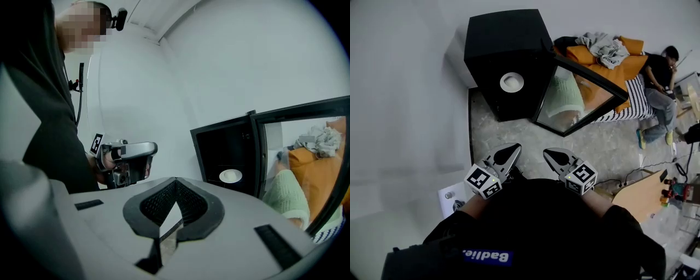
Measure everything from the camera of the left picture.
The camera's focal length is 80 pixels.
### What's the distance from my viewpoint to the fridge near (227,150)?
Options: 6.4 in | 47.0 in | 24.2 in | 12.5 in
24.2 in

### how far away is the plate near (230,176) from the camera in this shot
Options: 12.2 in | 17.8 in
17.8 in

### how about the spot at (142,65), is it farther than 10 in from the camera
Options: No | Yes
Yes

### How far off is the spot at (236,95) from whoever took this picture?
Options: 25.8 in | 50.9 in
25.8 in

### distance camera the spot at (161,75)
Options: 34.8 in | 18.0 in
34.8 in

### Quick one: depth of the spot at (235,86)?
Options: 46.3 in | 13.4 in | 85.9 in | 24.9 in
24.9 in

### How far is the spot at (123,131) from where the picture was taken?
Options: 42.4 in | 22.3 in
22.3 in

